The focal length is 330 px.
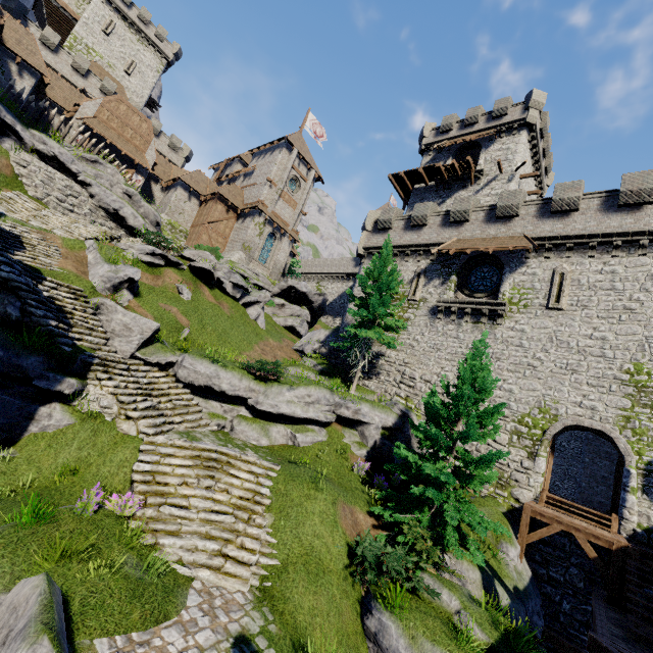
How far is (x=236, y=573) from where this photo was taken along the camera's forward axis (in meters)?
7.69

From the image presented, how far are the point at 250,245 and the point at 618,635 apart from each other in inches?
1354

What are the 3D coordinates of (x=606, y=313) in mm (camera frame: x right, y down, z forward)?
(14154, -645, 16500)

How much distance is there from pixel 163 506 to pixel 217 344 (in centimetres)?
1164

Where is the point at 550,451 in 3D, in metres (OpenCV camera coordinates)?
(11.43, 6.38, 16.66)

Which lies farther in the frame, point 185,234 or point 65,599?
point 185,234

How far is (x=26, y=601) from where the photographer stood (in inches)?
174

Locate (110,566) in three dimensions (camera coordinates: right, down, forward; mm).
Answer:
(-4221, 4700, 6387)

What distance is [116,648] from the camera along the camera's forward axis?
5.13 metres

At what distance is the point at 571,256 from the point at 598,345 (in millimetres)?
5286

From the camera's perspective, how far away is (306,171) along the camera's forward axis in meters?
39.3

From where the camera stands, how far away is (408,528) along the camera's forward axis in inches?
385

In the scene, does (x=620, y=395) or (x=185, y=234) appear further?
(x=185, y=234)

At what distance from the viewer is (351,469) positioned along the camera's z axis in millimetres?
13453

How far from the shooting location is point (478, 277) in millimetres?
22047

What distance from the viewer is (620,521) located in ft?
44.4

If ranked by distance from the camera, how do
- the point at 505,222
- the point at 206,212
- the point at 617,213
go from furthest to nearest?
the point at 206,212 → the point at 505,222 → the point at 617,213

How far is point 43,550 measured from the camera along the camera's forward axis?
19.9 ft

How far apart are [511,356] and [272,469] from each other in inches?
576

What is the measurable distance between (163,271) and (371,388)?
14951 millimetres

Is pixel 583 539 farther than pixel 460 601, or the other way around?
pixel 583 539

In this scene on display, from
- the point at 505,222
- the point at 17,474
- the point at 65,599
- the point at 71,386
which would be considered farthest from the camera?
the point at 505,222

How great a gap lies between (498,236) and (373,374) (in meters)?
12.1
